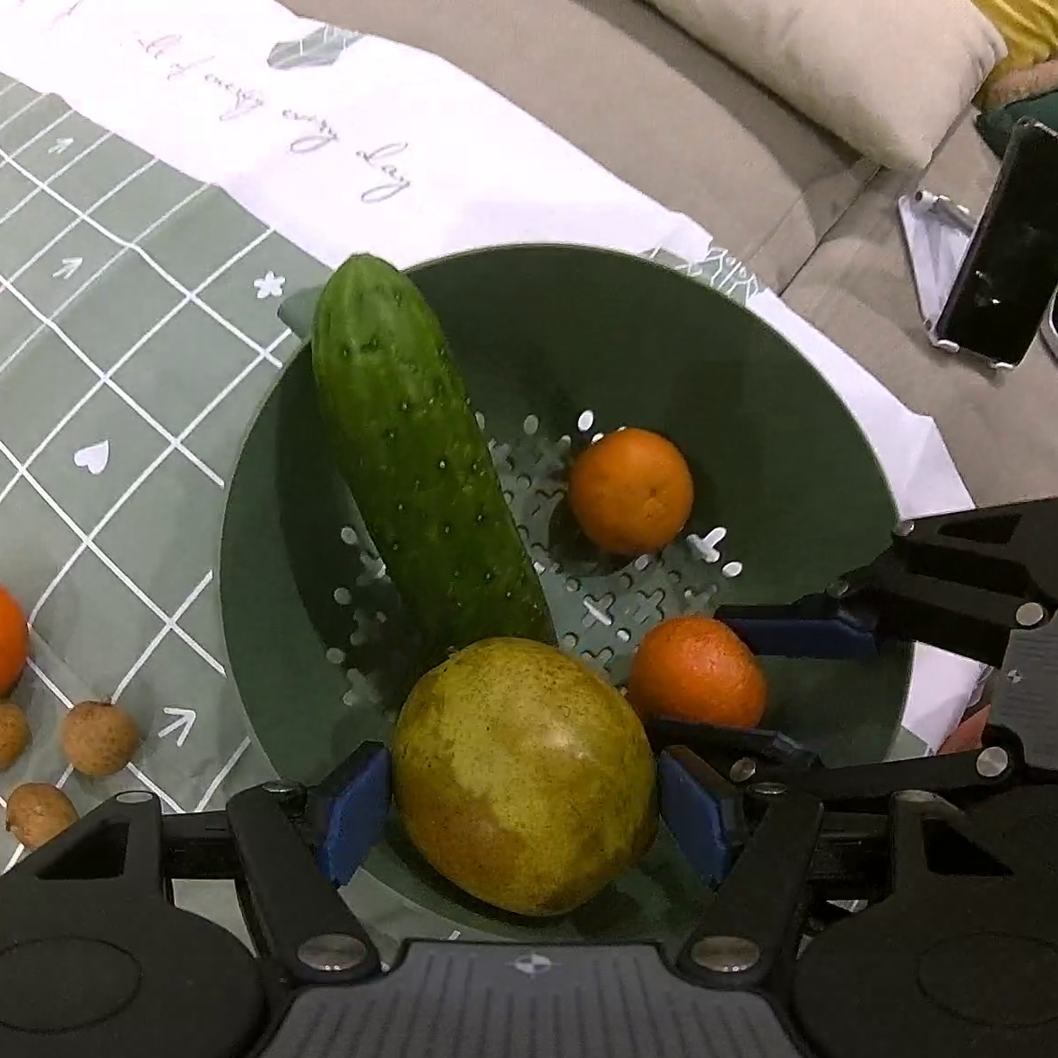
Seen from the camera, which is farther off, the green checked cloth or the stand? Probably the stand.
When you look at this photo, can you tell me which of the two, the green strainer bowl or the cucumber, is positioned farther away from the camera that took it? The green strainer bowl is further away.
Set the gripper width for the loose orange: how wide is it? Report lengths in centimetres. About 4.4cm across.
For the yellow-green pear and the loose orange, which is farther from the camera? The loose orange is farther.
